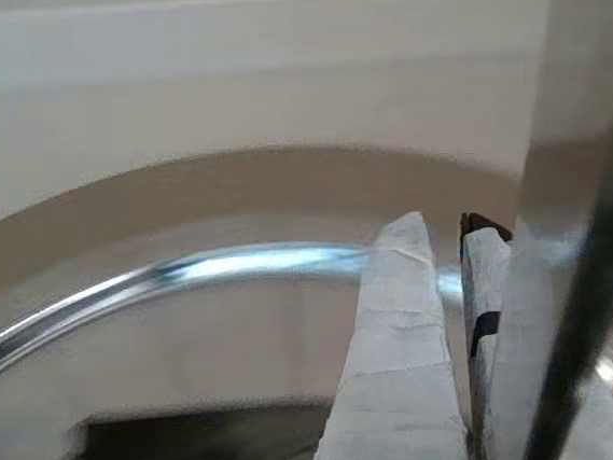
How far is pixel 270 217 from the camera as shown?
0.198 meters

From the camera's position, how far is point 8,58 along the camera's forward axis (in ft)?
0.803

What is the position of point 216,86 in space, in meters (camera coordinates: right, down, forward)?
(-0.030, -0.048, 0.244)

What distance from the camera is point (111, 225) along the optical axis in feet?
0.655

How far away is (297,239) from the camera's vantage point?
0.629 ft

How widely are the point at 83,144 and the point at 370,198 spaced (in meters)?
0.097

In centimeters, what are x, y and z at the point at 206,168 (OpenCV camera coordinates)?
(-2.9, -1.8, 21.2)

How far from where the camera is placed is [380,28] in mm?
239

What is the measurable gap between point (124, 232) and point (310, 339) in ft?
0.198

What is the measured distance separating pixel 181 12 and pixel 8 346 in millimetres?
119

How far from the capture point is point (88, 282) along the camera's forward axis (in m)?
0.187

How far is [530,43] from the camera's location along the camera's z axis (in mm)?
242

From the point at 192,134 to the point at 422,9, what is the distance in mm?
88

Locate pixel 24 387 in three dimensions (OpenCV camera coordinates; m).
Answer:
(-0.068, 0.039, 0.177)

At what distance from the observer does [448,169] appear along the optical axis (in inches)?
8.05

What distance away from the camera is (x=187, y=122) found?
0.236 metres

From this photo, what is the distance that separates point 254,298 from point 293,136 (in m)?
0.064

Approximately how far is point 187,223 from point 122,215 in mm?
19
